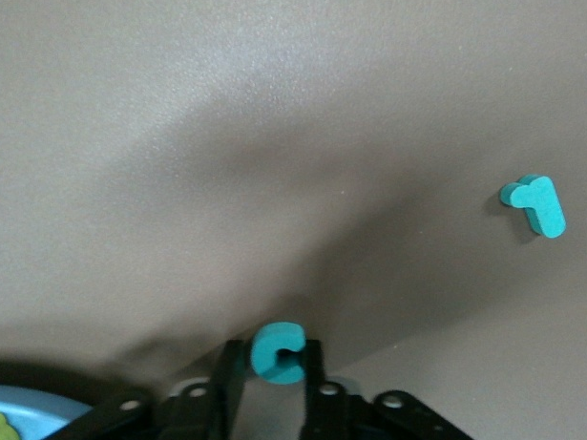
Operator: What's the camera's distance to point (22, 324)? (Unit: millimeters) Roughly is fine.
Robot: About 149 mm.
Operator: depth from camera for point (142, 280)
(Unit: millimeters) Roughly is fine.
Robot: Roughly 146 mm.
Operator: Say which is more distant from the camera: point (37, 15) or point (477, 308).
Robot: Point (477, 308), I'd say.
